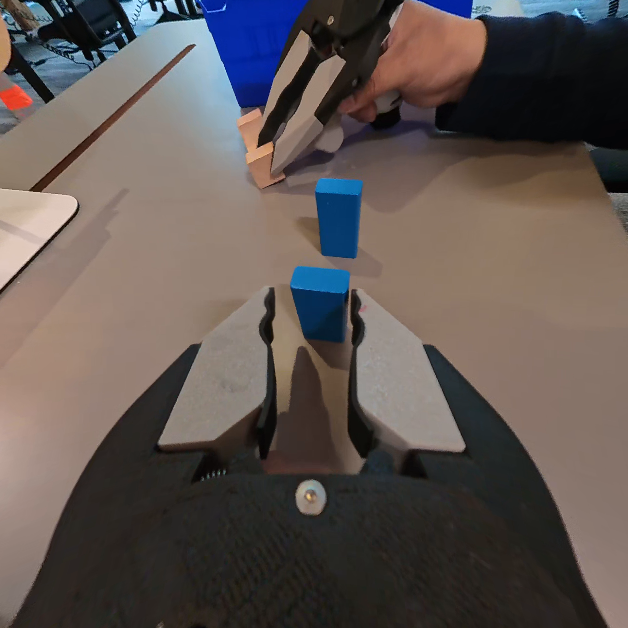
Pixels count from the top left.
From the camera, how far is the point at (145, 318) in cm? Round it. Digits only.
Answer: 21
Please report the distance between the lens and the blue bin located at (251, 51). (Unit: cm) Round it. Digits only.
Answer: 31
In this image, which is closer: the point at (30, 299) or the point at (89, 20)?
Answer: point at (30, 299)
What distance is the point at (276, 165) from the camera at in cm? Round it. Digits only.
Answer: 25
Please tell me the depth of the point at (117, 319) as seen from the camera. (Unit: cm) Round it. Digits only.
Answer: 21
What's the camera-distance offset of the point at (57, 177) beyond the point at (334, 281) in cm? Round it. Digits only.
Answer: 19
